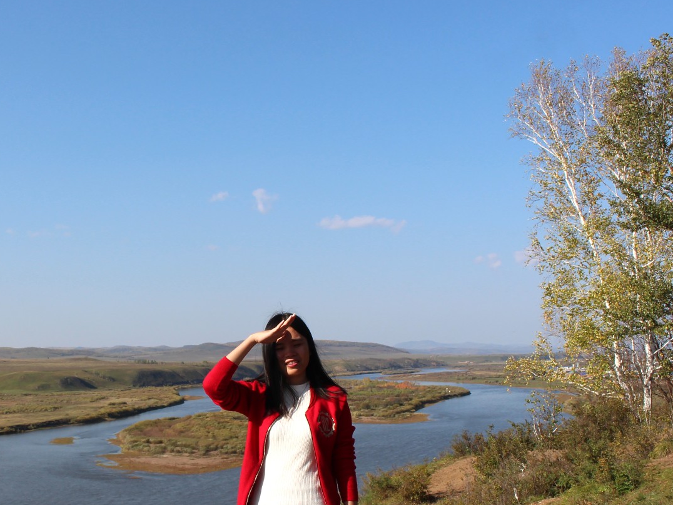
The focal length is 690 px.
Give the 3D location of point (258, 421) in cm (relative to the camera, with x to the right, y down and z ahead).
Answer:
(-48, 102, 406)

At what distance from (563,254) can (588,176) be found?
2.41m

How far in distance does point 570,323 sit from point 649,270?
78.2 inches

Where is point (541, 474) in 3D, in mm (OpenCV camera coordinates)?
(3622, 4028, 12781)

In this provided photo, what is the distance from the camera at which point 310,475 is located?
3.87 m

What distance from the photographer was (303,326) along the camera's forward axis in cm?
417

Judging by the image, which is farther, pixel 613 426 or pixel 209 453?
pixel 209 453

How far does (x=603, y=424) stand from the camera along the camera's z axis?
16.4 metres

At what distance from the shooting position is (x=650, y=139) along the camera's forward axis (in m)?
16.2

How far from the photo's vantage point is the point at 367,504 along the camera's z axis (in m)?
17.9

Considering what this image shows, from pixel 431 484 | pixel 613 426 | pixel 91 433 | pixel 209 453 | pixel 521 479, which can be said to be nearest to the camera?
pixel 521 479

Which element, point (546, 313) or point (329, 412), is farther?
point (546, 313)

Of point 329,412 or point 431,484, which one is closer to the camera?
point 329,412

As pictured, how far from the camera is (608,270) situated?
55.8 ft

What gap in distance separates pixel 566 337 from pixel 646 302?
2529 millimetres

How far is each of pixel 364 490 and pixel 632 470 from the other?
1149 centimetres

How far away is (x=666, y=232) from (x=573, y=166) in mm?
3295

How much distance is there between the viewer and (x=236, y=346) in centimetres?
390

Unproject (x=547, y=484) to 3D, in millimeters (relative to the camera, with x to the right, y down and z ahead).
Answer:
(3654, 4107, 12509)

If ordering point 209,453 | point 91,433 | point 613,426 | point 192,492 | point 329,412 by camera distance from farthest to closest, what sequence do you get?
1. point 91,433
2. point 209,453
3. point 192,492
4. point 613,426
5. point 329,412

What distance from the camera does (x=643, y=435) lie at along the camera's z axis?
1387 cm

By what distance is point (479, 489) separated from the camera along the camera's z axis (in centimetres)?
1356

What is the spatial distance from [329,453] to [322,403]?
30 centimetres
